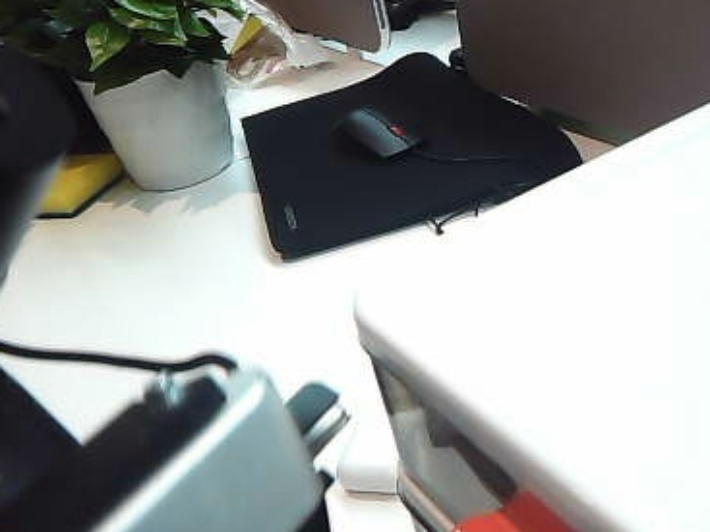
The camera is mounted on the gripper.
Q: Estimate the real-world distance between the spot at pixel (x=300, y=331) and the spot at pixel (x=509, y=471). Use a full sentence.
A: Measured point to point, the spot at pixel (x=300, y=331) and the spot at pixel (x=509, y=471) are 0.512 metres apart.
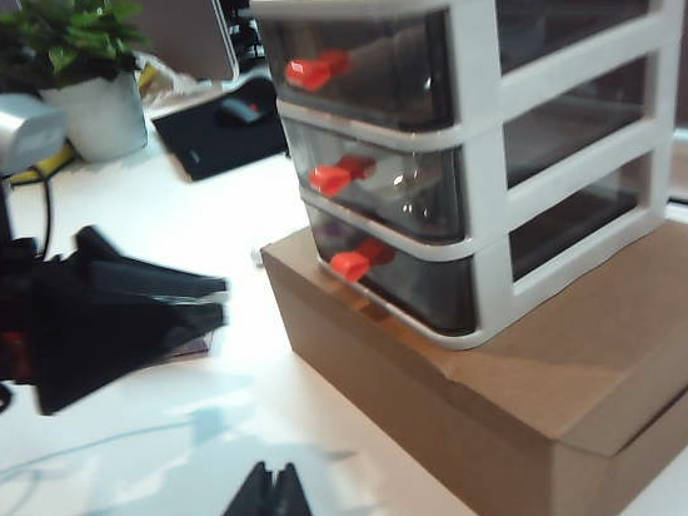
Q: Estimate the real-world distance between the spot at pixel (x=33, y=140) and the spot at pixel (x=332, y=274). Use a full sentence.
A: Measured point to point, the spot at pixel (x=33, y=140) and the spot at pixel (x=332, y=274) are 0.174 metres apart.
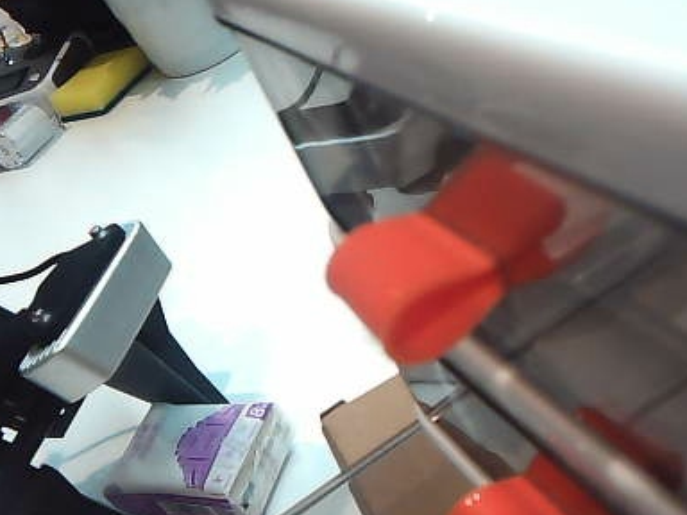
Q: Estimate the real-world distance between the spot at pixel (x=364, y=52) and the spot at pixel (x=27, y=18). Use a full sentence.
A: Measured point to point, the spot at pixel (x=364, y=52) and the spot at pixel (x=27, y=18) are 1.055 metres apart.
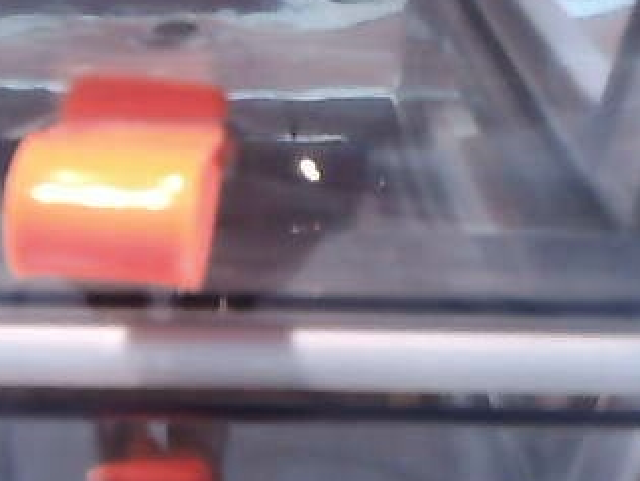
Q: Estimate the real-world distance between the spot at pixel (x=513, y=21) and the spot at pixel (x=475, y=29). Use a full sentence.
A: Measured point to point, the spot at pixel (x=513, y=21) and the spot at pixel (x=475, y=29) are 0.003 metres apart.
